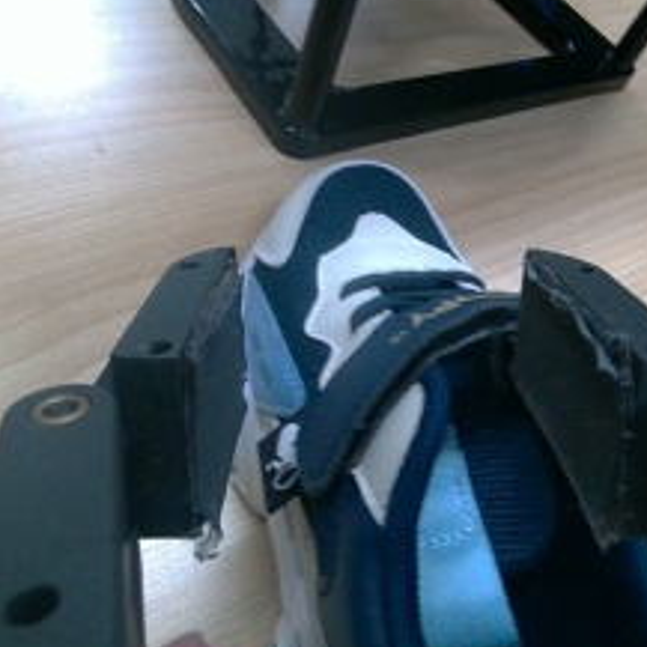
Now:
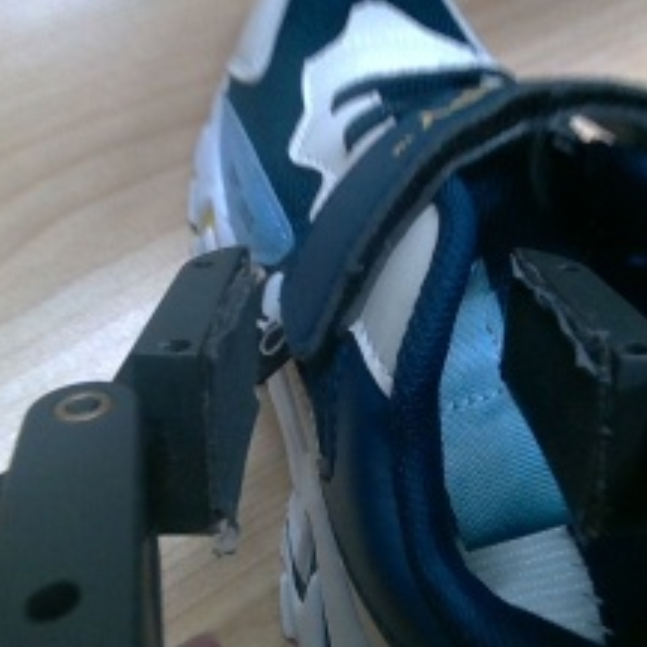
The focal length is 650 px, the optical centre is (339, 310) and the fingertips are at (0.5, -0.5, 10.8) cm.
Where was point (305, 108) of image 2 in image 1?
[319, 292]
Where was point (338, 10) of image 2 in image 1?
[348, 219]
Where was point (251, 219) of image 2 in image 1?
[270, 376]
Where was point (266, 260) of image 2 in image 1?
[281, 413]
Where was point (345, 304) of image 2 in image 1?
[350, 452]
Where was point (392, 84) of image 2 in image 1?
[388, 280]
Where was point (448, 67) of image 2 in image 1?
[432, 270]
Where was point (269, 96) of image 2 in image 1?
[289, 279]
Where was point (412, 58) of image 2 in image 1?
[405, 261]
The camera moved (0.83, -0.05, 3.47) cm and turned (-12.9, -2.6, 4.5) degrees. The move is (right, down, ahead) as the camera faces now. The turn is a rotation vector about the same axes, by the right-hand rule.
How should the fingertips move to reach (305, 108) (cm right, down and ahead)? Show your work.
Match in image 1: (319, 292)
Lens distortion: small
Without the rotation = (319, 292) rotated by (12.9, 2.6, -4.5) degrees = (341, 143)
Parallax in x = 341 - 305 = 36 px
Pixels from centre = 341 - 339 = 2 px
Depth = (focal length * move right - pixels from centre * move ahead) / parallax = (650 * 0.83 - 2 * 3.47) / 36 = (539.5 - 6.94) / 36 = 532.56 / 36 = 14.8 cm
Right of the camera = (x - centre x) * depth / focal length = (305 - 339) * 14.8 / 650 = -0.8 cm
Down from the camera = (y - centre y) * depth / focal length = (108 - 310) * 14.8 / 650 = -4.6 cm
From the fingertips = (right, down, depth) - fingertips = (-0.8, -4.6, 14.8) - (0.5, -0.5, 10.8) = (-1.3, -4.1, 4.0) cm
Between the fingers? no
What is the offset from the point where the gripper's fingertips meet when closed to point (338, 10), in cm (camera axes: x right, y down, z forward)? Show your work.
Match in image 1: (348, 219)
Lens distortion: small
Without the rotation = (348, 219) rotated by (12.9, 2.6, -4.5) degrees = (365, 60)
Parallax in y = 60 - 10 = 50 px
Pixels from centre = 60 - 310 = -250 px
Depth = (focal length * move down - pixels from centre * move ahead) / parallax = (650 * (-0.05) - (-250) * 3.47) / 50 = (-32.5 - (-867.5)) / 50 = 835 / 50 = 16.7 cm
Right of the camera = (x - centre x) * depth / focal length = (338 - 339) * 16.7 / 650 = 0.0 cm
Down from the camera = (y - centre y) * depth / focal length = (10 - 310) * 16.7 / 650 = -7.7 cm
From the fingertips = (right, down, depth) - fingertips = (0.0, -7.7, 16.7) - (0.5, -0.5, 10.8) = (-0.5, -7.2, 5.9) cm
Between the fingers? no
